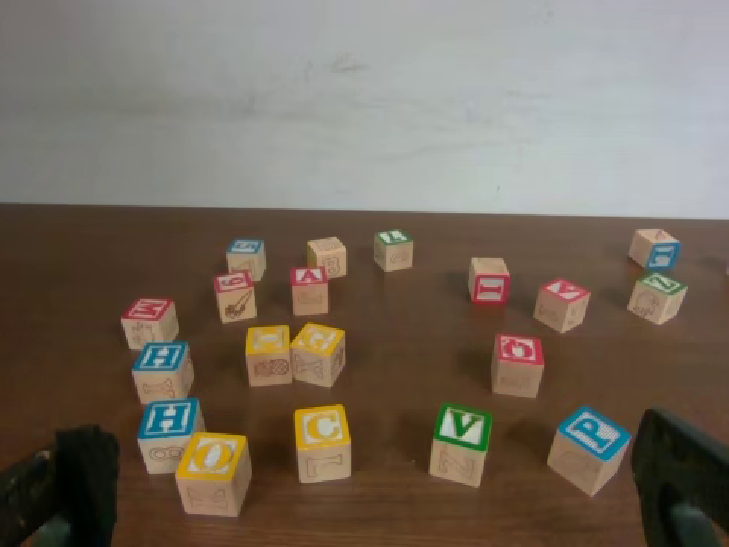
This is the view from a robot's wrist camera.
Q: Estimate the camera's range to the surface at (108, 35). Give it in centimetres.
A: 53.5 cm
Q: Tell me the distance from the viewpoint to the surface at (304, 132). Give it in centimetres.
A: 58.2 cm
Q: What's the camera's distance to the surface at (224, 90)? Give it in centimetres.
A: 56.0 cm
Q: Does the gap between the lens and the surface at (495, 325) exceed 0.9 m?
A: No
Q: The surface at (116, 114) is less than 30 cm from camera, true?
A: No
